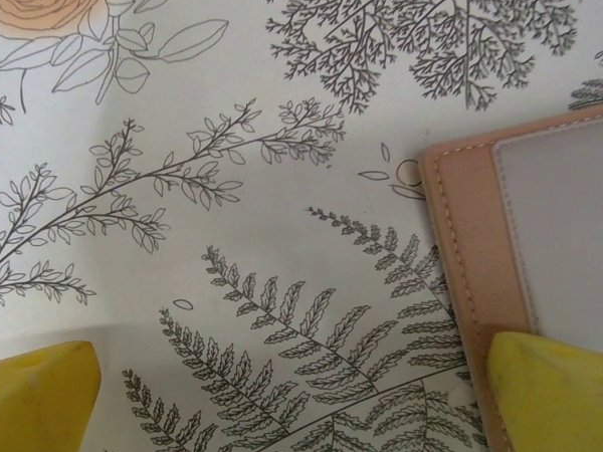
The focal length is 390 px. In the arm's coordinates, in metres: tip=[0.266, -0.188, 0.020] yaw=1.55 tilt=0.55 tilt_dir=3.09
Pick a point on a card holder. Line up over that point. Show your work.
Card holder: at (515, 193)
Spot straight below the gripper: (291, 350)
Offset right in the image ≈ 0.058 m
Offset up in the image ≈ 0.039 m
Image right, in the arm's axes = (cos(yaw), sin(yaw)) = (cos(1.55), sin(1.55)) = (0.021, 1.000)
Image up, in the arm's axes = (-sin(yaw), cos(yaw)) = (-1.000, 0.021)
Move = offset right · image right + offset up · image up = 0.058 · (0.021, 1.000) + 0.039 · (-1.000, 0.021) = (-0.038, 0.059) m
Target = tip + move = (0.266, -0.188) + (-0.038, 0.059) = (0.228, -0.129) m
Length of the move = √((-0.038)² + 0.059²) = 0.070 m
Lined up before the move (within 0.02 m)? 0.070 ≥ 0.02, so no
